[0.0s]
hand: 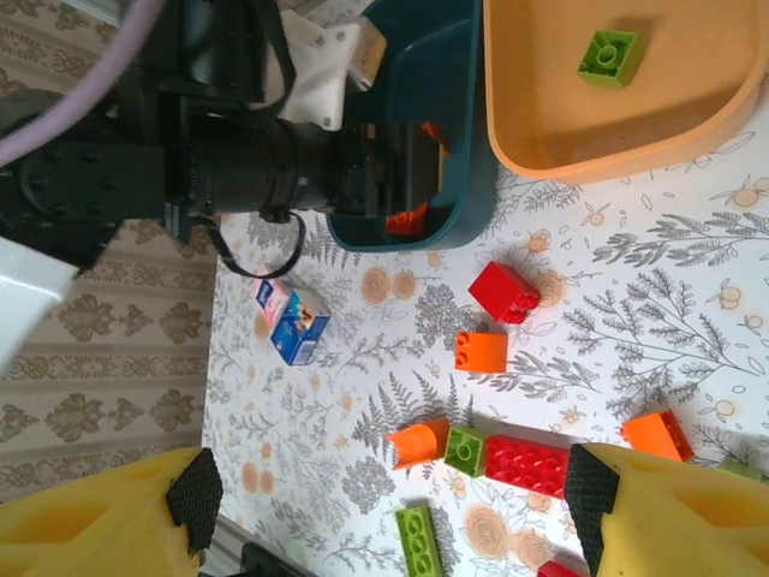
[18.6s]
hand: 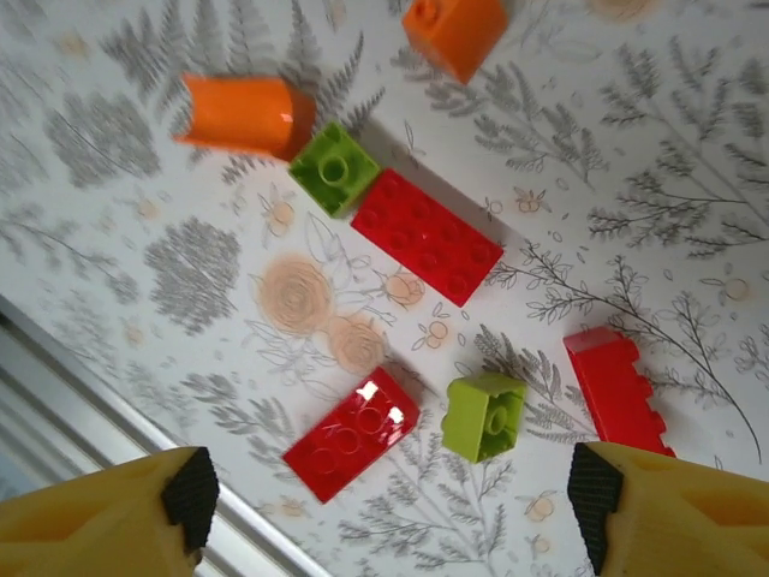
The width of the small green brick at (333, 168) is three centimetres.
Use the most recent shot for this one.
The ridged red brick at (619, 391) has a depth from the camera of eighteen centimetres.
